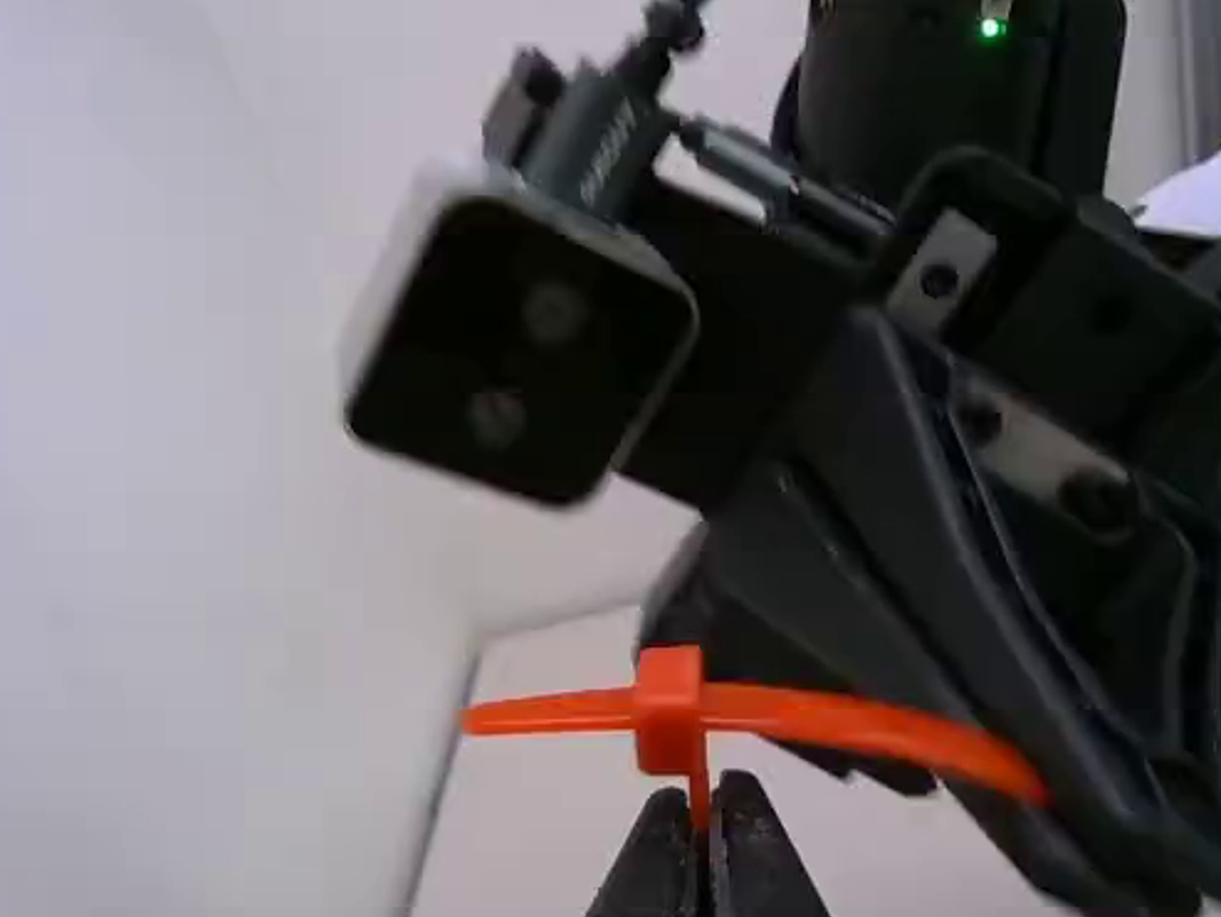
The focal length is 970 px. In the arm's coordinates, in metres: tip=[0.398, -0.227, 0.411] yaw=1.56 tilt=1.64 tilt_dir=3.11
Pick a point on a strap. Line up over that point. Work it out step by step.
Strap: pixel (878, 735)
Going straight down, the gripper lands at: (705, 831)
Error right in the picture ~ 0.019 m
Error up in the picture ~ 0.000 m
Picture right, in the arm's axes = (cos(yaw), sin(yaw)) = (cos(1.56), sin(1.56)) = (0.011, 1.000)
Picture up, in the arm's axes = (-sin(yaw), cos(yaw)) = (-1.000, 0.011)
Move = error right * picture right + error up * picture up = 0.019 * (0.011, 1.000) + 0.000 * (-1.000, 0.011) = (0.000, 0.019) m
Goal = tip + move = (0.398, -0.227) + (0.000, 0.019) = (0.398, -0.208) m
Distance to move = sqrt(0.000**2 + 0.019**2) = 0.019 m
Lined up already (within 0.02 m)? 0.019 < 0.02, so yes
